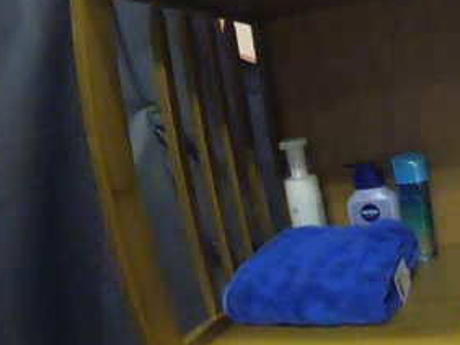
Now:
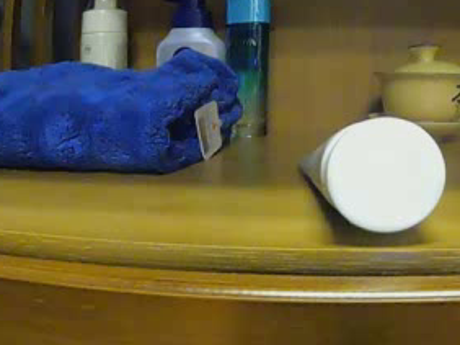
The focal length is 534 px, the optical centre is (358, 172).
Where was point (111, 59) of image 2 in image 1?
[315, 217]
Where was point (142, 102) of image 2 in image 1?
[365, 288]
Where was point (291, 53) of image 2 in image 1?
[445, 189]
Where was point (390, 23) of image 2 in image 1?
out of view
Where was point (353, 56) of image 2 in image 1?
out of view
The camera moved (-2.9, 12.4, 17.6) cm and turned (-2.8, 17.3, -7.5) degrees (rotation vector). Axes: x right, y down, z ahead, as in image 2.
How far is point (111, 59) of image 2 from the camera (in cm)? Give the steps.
In image 1: (315, 217)
Lens distortion: too large to triangulate
Estimated depth ≈ 45.6 cm
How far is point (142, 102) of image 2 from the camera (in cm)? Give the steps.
In image 1: (365, 288)
Lens distortion: too large to triangulate
Estimated depth ≈ 27.2 cm
